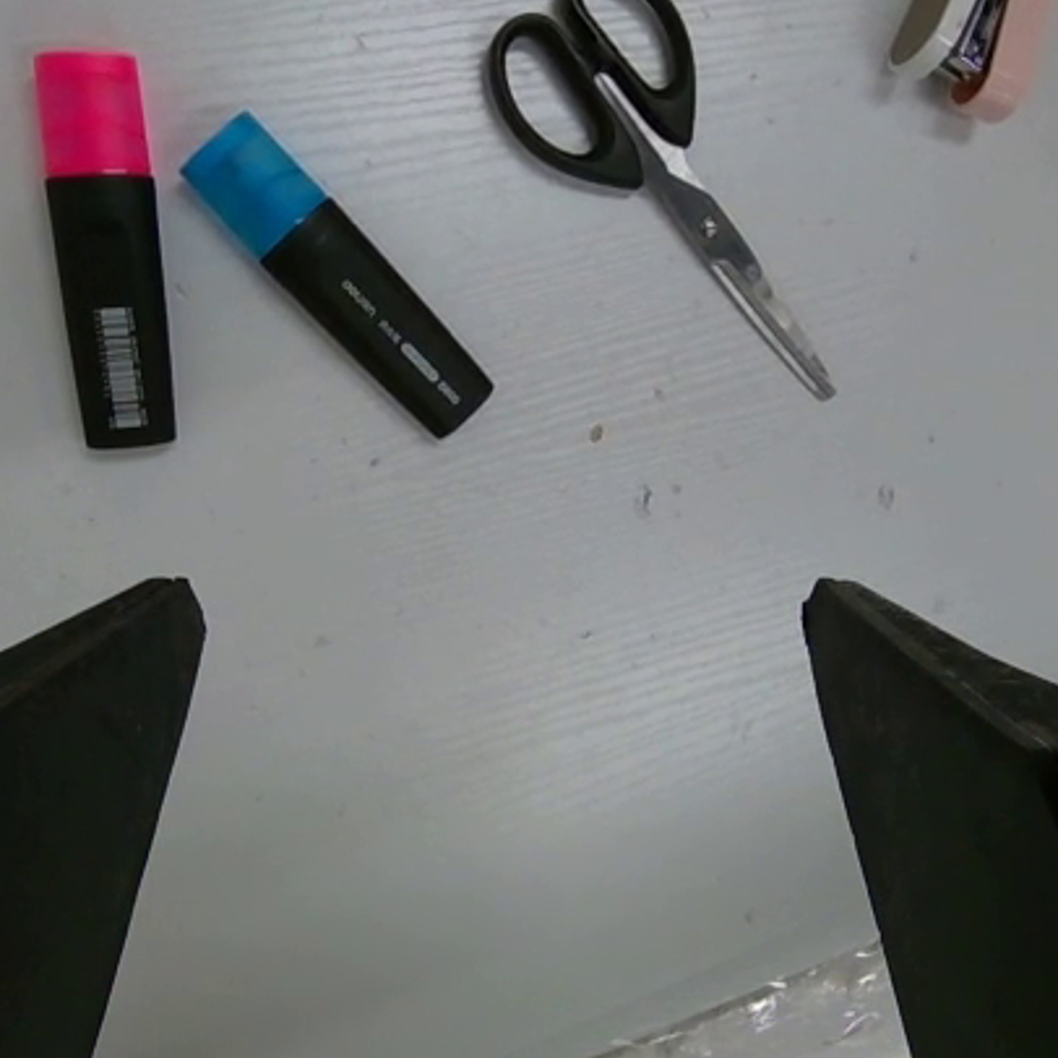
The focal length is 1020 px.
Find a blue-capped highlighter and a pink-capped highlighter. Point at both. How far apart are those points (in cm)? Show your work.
Blue-capped highlighter: at (241, 173), depth ~ 27.5 cm
Pink-capped highlighter: at (102, 199), depth ~ 26.6 cm
Offset across the image ~ 3.5 cm
Depth offset = 27.5 - 26.6 = 0.9 cm
Straight-line distance = sqrt(offset across the image**2 + depth offset**2) = sqrt(3.5**2 + 0.9**2) = 3.6 cm
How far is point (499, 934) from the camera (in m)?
0.330
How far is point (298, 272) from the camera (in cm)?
28.3
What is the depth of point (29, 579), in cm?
28.4
